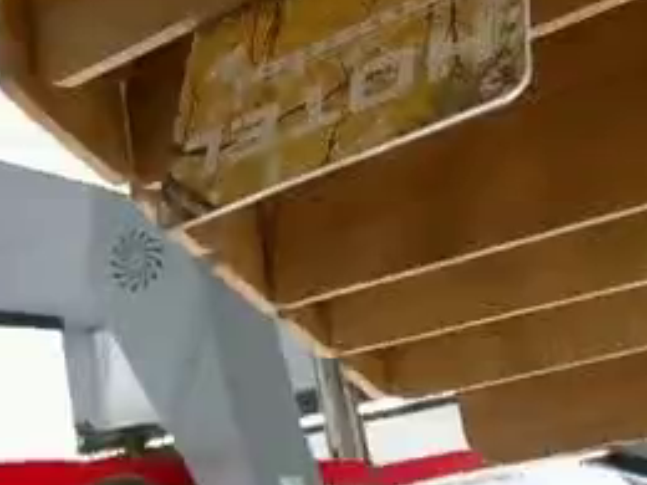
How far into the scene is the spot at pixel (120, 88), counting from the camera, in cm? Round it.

about 20 cm

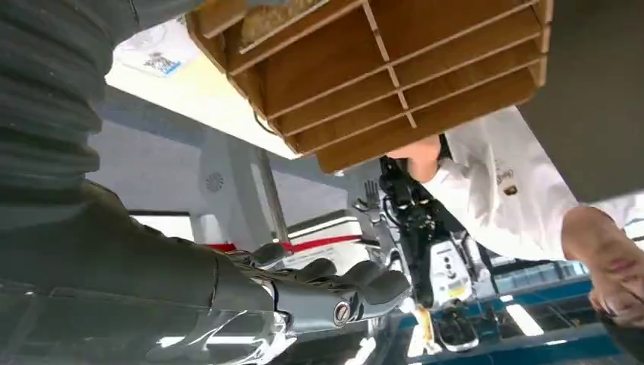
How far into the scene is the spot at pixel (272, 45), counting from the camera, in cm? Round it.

about 21 cm

